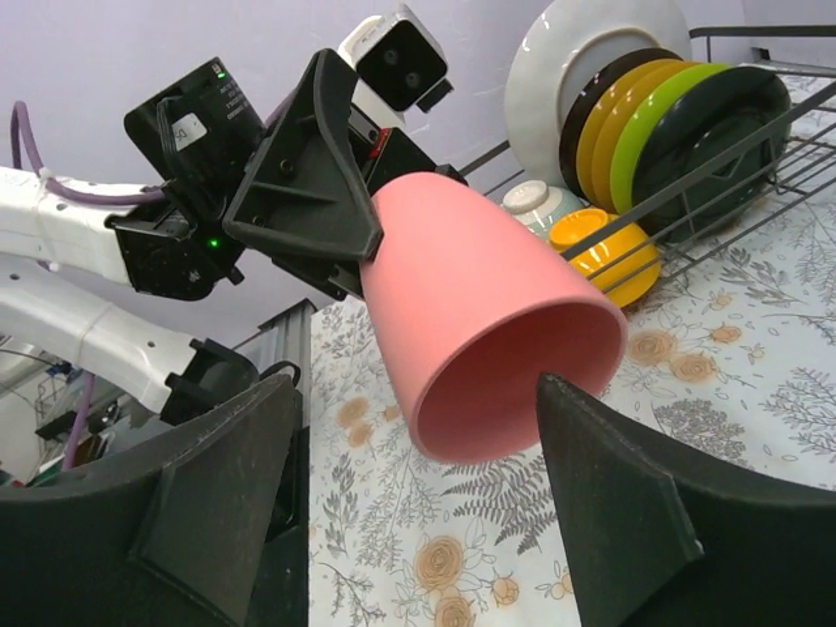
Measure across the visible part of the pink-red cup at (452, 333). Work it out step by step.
Physical span ≈ 6.9 cm
Opposite edges: (396, 396), (538, 238)
Span in pixels = sqrt((538 - 396)^2 + (396 - 238)^2) = 212 px
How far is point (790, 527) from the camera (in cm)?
4.9
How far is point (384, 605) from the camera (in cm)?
36.7
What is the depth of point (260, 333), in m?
0.822
